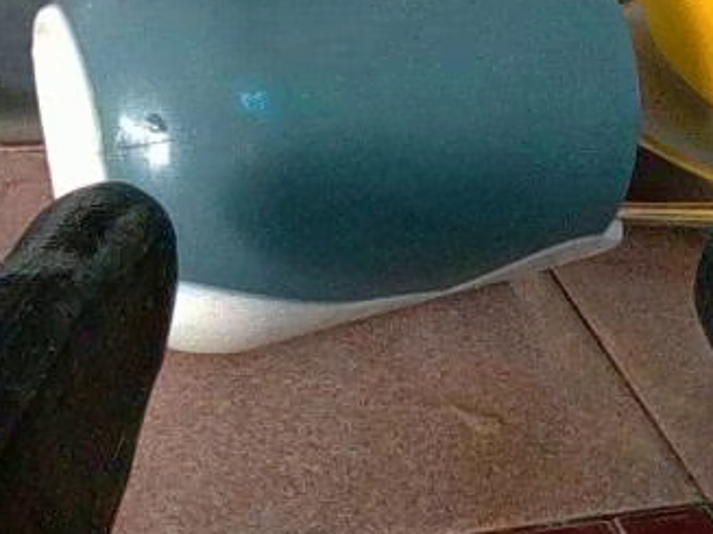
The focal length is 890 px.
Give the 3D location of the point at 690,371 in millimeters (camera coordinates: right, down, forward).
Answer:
(69, 21, 183)

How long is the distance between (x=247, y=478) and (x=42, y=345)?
0.290ft

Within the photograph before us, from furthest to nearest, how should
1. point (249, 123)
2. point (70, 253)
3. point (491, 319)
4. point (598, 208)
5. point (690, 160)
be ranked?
point (690, 160)
point (491, 319)
point (598, 208)
point (249, 123)
point (70, 253)

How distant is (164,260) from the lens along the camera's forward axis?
9.8cm

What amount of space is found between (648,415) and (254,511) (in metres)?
0.077

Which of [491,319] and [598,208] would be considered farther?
[491,319]

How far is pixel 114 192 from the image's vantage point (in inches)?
3.80

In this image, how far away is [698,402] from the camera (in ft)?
0.574

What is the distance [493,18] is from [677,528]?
0.307ft

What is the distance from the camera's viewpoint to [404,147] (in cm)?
15.1

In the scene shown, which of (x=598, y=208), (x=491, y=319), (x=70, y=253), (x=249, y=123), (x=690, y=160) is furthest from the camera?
(x=690, y=160)

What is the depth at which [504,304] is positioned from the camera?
197 mm

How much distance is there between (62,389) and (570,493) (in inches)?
4.21

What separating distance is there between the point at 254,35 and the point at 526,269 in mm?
73

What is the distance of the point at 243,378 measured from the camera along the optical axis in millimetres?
173

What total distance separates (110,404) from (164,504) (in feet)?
0.234

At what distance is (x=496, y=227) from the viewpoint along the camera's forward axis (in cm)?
16.2

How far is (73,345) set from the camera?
0.240 ft

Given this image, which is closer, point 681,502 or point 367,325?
point 681,502

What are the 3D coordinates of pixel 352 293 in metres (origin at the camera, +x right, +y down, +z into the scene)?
(-0.001, 0.004, 0.160)

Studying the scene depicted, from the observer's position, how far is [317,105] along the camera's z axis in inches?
5.85

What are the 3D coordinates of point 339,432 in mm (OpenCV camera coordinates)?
(-3, 29, 164)

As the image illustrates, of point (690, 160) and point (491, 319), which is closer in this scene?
point (491, 319)
